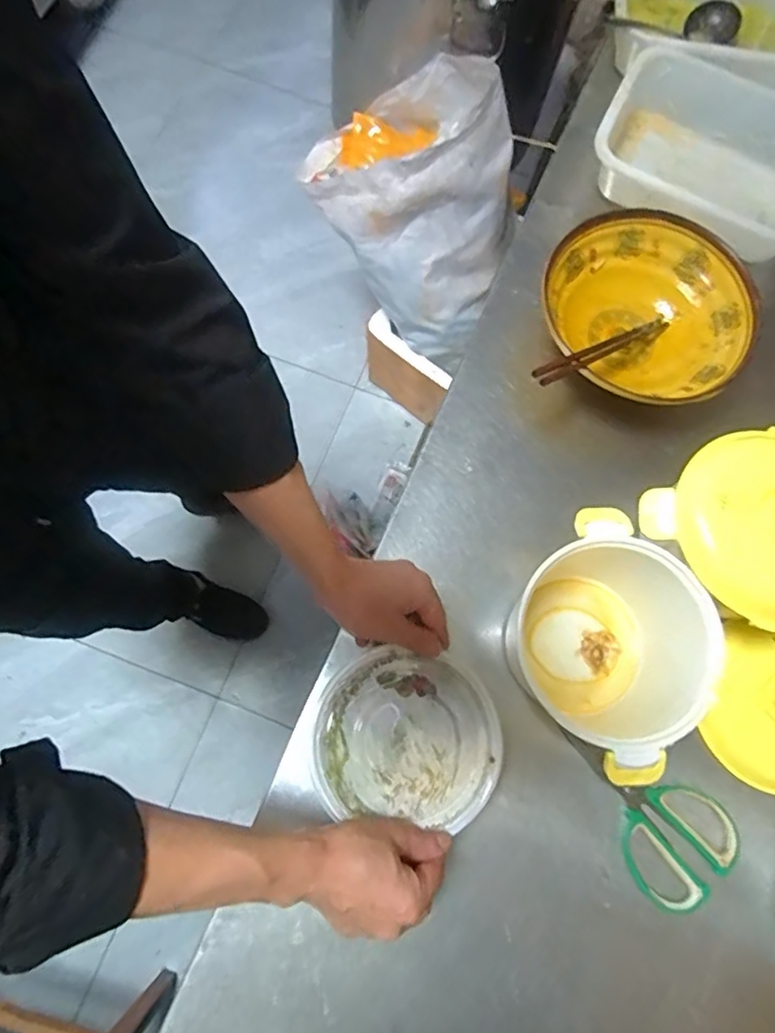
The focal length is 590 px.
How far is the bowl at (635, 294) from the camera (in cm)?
65.1
